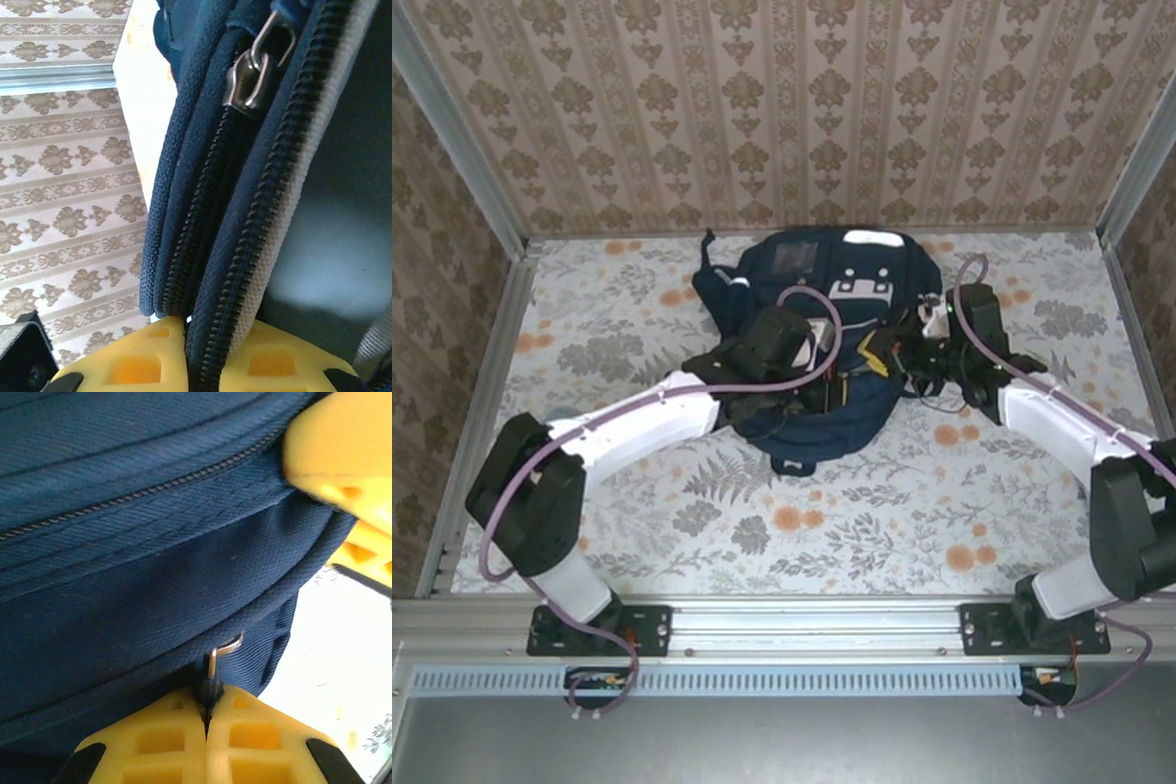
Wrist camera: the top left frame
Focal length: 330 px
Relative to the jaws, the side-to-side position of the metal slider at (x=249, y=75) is 1.0 centimeters right.
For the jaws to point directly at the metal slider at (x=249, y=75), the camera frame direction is up.
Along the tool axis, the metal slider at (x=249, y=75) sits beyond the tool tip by 0.9 centimeters.
